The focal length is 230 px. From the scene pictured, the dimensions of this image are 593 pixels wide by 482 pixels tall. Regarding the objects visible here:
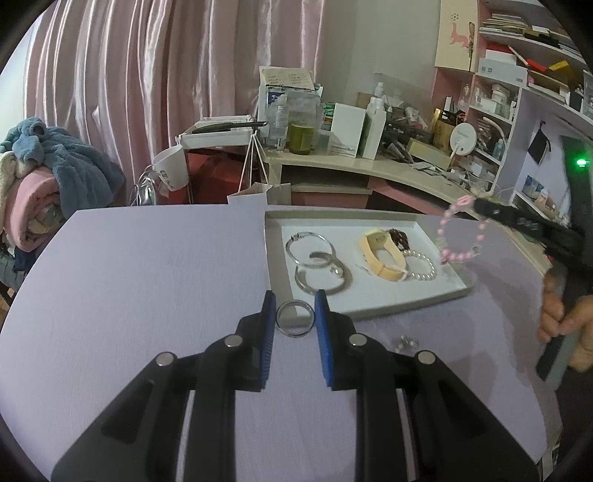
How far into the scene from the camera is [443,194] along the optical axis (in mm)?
656

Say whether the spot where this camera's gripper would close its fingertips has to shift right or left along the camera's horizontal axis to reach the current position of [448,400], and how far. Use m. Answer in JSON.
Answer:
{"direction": "right", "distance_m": 0.048}

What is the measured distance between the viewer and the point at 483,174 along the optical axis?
0.759 m

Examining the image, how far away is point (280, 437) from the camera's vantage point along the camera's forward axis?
0.137 metres

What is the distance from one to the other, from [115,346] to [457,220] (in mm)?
706

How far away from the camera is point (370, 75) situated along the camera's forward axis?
0.836 m

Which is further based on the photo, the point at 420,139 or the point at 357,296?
the point at 420,139

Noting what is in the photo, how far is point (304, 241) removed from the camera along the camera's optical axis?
0.339m

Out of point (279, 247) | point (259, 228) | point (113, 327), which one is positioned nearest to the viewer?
point (113, 327)

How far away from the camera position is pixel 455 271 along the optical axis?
302mm

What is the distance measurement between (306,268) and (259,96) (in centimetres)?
66.5

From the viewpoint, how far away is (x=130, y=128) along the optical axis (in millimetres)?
695

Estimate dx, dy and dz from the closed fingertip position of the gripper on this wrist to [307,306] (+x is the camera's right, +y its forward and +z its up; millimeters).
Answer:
(13, 116, -37)

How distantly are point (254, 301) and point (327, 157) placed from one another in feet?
1.974

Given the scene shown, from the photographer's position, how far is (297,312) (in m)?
0.241

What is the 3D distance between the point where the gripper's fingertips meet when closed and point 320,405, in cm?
11.7

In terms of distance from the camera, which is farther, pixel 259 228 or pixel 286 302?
pixel 259 228

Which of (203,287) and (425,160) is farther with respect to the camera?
(425,160)

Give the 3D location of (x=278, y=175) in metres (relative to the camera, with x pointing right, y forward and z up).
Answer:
(-0.053, 0.666, 0.202)

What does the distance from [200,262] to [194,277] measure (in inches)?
1.07

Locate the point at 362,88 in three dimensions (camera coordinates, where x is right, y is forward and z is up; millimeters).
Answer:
(321, 882, 740)

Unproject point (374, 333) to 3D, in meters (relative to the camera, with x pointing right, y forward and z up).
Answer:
(0.087, 0.227, -0.101)

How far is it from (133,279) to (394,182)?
0.812m

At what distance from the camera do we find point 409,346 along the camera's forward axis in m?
0.214

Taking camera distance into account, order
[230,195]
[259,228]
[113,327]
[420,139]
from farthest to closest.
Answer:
[420,139], [230,195], [259,228], [113,327]

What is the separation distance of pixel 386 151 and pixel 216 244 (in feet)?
2.813

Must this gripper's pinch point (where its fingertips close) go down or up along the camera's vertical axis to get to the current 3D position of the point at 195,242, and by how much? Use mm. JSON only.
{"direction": "up", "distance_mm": 34}
